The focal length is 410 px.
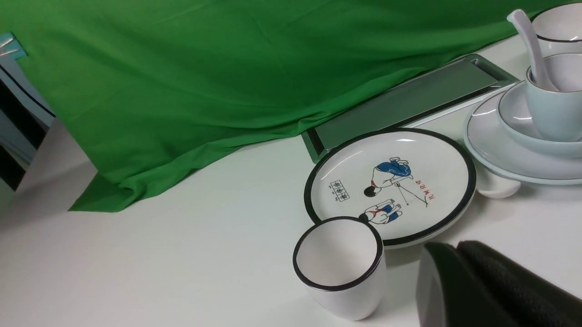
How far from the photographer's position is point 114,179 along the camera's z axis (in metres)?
0.657

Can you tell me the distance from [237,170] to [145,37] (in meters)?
0.225

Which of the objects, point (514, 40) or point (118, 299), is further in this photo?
point (514, 40)

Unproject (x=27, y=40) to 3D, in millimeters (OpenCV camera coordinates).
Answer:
(-345, -168, 536)

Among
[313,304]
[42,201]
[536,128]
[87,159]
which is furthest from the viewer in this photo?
[87,159]

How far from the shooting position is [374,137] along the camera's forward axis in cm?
54.1

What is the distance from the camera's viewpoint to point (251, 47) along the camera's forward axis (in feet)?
1.937

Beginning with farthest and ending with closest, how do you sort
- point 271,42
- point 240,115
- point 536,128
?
point 240,115, point 271,42, point 536,128

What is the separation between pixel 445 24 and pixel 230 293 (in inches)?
19.72

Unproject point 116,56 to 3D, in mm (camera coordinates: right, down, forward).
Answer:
(-241, -154, 566)

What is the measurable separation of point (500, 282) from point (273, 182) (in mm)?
483

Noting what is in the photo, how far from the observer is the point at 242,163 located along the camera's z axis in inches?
24.99

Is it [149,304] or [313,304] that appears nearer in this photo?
[313,304]

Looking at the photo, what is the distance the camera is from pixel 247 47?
23.21 inches

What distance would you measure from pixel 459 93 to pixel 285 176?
274 mm

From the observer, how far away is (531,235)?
0.391 metres

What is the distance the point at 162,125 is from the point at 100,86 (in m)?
0.101

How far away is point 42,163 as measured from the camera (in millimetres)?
861

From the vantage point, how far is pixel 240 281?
46.0cm

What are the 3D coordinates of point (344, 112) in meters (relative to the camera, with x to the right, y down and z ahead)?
(0.082, -0.088, 0.643)

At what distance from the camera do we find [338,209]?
1.597 feet

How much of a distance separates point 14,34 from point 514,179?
0.626 m
